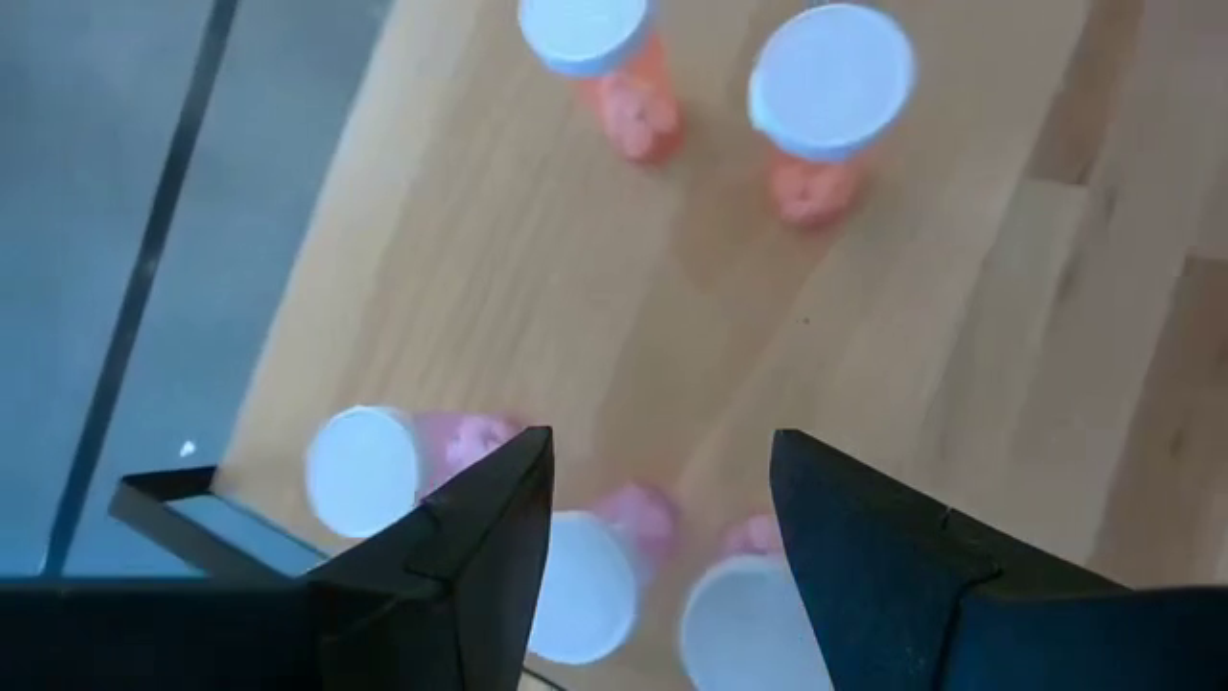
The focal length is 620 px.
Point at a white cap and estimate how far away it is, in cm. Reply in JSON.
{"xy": [833, 75], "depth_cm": 10.8}
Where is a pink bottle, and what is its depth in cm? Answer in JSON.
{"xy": [595, 41], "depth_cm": 12.2}
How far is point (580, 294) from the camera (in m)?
0.179
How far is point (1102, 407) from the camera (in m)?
0.276
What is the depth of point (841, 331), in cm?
16.3
